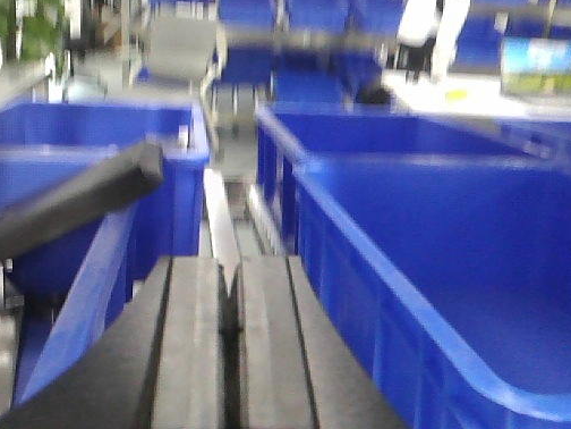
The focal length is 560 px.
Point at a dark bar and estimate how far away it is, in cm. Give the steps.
Position in the image: (17, 227)
Endpoints: (2, 212), (22, 252)
Apparent size = √((22 − 2)² + (252 − 212)²) = 45 px
Real size ≈ 4.0 cm
Depth = focal length × real size / apparent size = 560 × 4.0 / 45 = 49.8 cm
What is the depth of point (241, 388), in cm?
7.8
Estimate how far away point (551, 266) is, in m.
0.66
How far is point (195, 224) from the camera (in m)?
0.62
